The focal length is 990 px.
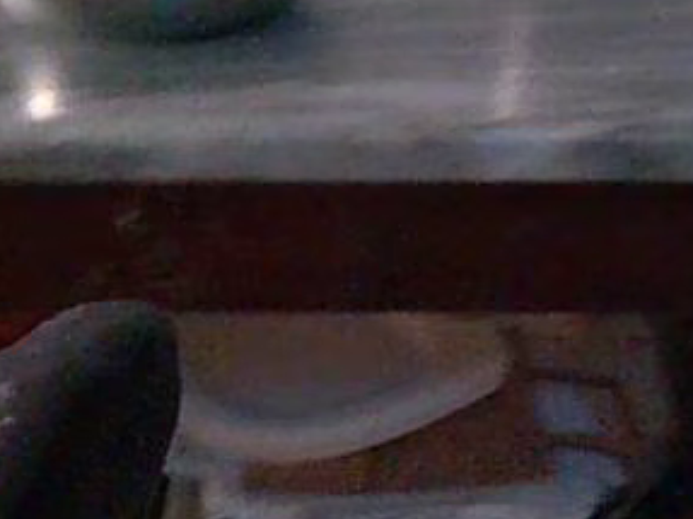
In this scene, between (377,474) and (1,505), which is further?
(377,474)

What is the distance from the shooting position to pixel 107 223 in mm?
328

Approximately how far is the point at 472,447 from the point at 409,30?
47.1 centimetres

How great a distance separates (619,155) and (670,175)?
18mm

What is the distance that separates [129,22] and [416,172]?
0.123 m

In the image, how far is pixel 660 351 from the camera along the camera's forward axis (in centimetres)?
89.9

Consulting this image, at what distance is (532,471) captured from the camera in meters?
0.763

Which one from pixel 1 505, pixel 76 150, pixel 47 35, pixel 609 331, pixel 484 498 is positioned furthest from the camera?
pixel 609 331

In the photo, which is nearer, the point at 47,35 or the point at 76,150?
the point at 76,150

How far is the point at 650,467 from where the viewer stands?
791 millimetres

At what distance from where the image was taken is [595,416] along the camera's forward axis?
2.692 feet

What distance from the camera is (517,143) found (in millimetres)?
312

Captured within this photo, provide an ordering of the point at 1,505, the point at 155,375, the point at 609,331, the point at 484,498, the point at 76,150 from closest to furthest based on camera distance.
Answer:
1. the point at 1,505
2. the point at 155,375
3. the point at 76,150
4. the point at 484,498
5. the point at 609,331

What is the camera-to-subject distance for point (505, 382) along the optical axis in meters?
0.849

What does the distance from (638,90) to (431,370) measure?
497 mm

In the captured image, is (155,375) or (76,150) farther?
(76,150)

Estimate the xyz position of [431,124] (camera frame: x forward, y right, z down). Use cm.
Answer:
(31.6, 2.7, -4.3)

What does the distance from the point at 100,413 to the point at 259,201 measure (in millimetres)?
242

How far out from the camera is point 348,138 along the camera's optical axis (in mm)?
314

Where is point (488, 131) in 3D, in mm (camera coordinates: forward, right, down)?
(313, 46, -41)

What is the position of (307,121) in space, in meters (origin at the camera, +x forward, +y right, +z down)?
(0.319, -0.012, -0.044)

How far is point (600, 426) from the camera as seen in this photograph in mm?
809
